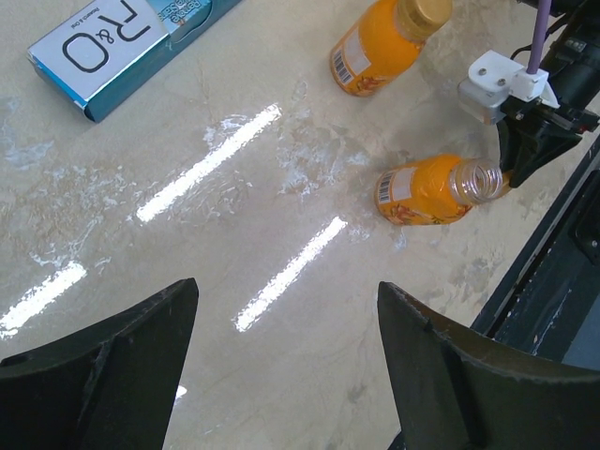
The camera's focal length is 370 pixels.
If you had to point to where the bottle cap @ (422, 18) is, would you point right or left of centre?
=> Right.
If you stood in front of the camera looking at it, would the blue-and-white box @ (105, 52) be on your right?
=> Yes.
